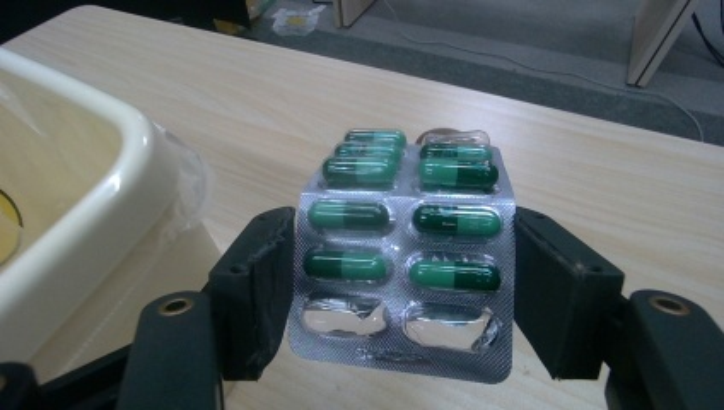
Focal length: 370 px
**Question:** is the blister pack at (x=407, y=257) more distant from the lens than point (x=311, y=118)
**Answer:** nope

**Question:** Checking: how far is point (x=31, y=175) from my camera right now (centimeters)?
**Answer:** 20.2 cm

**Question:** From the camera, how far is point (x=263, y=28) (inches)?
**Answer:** 65.9 in

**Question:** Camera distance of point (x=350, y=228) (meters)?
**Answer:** 0.091 m

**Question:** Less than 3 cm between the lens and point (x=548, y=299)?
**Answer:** nope

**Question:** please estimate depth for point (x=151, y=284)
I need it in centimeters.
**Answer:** 11.9 cm

